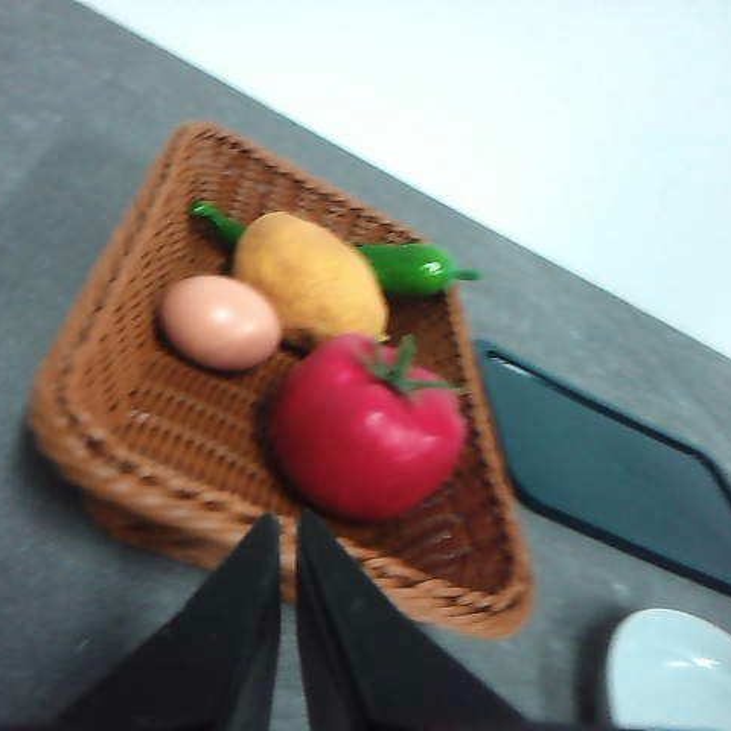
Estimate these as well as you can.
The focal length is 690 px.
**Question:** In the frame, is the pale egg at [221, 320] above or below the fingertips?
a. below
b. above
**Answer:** b. above

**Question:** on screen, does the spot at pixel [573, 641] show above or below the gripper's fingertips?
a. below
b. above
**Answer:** a. below

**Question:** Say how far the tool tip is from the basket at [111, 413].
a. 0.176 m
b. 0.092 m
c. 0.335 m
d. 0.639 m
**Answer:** a. 0.176 m

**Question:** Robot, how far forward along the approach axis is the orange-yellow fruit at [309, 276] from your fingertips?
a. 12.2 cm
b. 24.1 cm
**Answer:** b. 24.1 cm

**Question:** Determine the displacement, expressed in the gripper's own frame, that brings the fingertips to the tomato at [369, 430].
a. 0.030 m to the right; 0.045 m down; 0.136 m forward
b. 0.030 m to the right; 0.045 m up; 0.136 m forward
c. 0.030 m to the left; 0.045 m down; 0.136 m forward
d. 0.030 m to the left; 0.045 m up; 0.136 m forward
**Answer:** a. 0.030 m to the right; 0.045 m down; 0.136 m forward

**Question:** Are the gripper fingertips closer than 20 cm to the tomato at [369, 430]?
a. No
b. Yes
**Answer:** b. Yes

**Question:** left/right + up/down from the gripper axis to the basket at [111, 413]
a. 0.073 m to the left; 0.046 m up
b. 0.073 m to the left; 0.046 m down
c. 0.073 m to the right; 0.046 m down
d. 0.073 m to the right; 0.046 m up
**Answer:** b. 0.073 m to the left; 0.046 m down

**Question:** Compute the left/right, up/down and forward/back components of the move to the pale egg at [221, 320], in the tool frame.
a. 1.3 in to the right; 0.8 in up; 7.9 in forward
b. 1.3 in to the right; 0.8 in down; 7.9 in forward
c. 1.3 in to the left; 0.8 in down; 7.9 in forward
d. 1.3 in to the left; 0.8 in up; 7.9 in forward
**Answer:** c. 1.3 in to the left; 0.8 in down; 7.9 in forward

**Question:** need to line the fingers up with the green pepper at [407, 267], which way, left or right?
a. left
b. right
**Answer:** b. right

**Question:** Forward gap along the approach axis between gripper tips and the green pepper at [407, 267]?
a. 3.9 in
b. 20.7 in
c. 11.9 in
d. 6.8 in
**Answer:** c. 11.9 in

